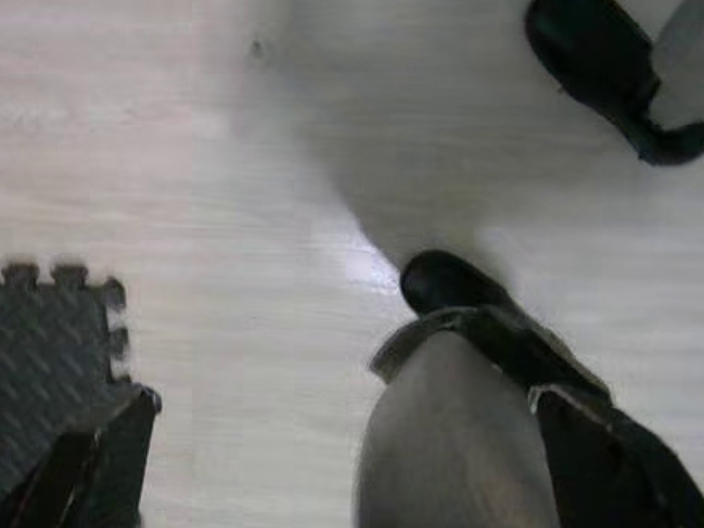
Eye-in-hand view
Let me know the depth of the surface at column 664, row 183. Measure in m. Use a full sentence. The range from the camera to the surface at column 664, row 183 is 0.571 metres.
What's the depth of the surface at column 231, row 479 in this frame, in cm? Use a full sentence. The surface at column 231, row 479 lies at roughly 66.2 centimetres from the camera.
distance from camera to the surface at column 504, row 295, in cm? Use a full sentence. From the viewpoint of this photo, the surface at column 504, row 295 is 57.8 centimetres away.
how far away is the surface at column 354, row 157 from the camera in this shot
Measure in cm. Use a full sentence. The depth of the surface at column 354, row 157 is 57.5 centimetres.
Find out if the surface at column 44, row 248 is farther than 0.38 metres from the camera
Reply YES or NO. YES
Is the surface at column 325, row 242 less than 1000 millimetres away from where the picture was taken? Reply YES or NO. YES
